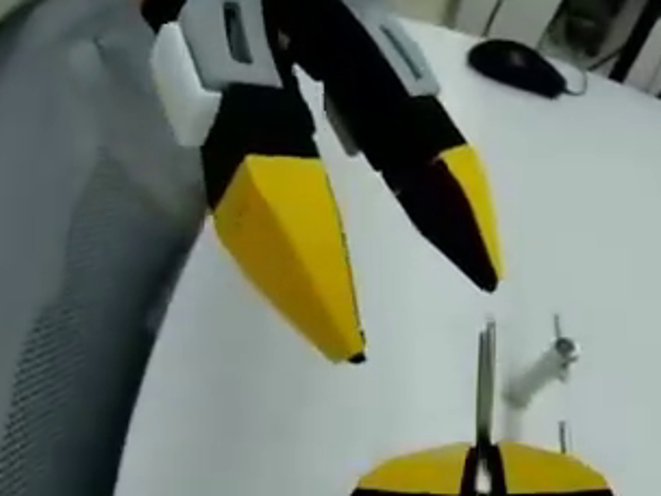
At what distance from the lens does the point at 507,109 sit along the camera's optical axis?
0.405 meters

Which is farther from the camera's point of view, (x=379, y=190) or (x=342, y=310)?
(x=379, y=190)

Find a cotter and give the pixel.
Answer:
[488, 364]

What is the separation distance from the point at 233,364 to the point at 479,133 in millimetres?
277

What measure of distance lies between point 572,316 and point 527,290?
36 millimetres

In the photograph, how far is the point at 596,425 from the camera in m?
0.222

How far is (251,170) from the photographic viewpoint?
0.314 feet

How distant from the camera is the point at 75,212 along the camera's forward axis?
25.0 centimetres

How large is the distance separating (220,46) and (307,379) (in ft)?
0.581

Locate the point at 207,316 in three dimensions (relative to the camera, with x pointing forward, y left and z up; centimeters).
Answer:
(25.8, 7.2, -3.8)

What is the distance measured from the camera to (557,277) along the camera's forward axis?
0.287 m

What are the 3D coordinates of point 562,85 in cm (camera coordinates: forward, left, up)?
(42.2, -23.6, 17.6)

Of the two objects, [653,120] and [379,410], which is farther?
[653,120]

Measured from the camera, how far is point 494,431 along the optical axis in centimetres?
22.2

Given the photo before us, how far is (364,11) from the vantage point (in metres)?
0.150

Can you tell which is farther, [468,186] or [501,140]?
[501,140]

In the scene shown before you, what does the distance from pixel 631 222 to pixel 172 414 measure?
14.44 inches

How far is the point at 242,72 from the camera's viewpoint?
0.352ft
